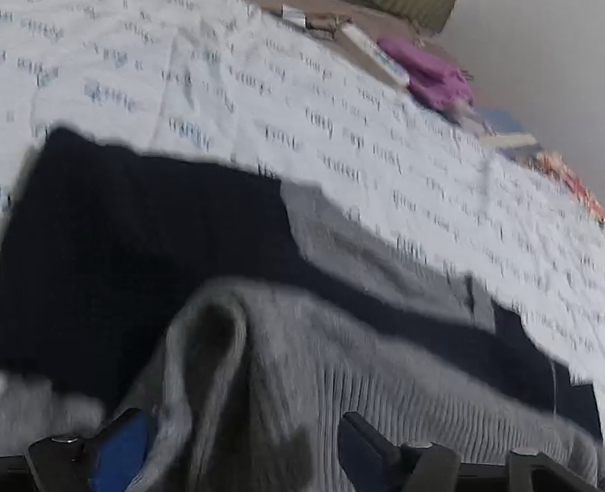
If I'm looking through this camera, how far away is point column 29, row 412, in millimeters? Leave out the unit.
=> 151
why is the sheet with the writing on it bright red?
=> it's not red, the sheet is white with bluish-grey writing on it.
Between point column 579, row 95 and point column 75, row 462, which is further from where the shot was taken?
=> point column 579, row 95
Which is at a greater distance from the camera, point column 90, row 114 or point column 401, row 243?
=> point column 401, row 243
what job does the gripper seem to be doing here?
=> it looks like it's handling or folding clothes on a bed.
From the camera's point of view, is the dark navy garment seen at column 126, row 252 or point column 575, row 123 farther away?
=> point column 575, row 123
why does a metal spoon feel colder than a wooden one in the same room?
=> metal conducts heat away from your hand faster than wood does.
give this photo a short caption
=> clothes laid out on a printed sheet
